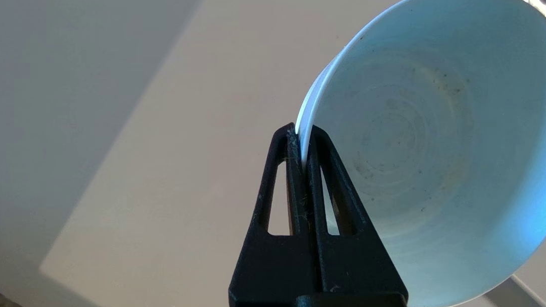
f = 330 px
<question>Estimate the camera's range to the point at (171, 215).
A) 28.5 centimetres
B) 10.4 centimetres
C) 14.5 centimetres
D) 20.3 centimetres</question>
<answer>A) 28.5 centimetres</answer>
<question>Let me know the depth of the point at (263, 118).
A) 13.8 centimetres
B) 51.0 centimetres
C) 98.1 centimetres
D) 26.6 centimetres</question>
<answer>D) 26.6 centimetres</answer>
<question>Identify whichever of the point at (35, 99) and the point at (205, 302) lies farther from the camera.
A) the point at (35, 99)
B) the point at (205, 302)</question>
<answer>B) the point at (205, 302)</answer>
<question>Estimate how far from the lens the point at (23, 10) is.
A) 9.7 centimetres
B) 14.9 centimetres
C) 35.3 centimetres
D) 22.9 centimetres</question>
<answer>D) 22.9 centimetres</answer>
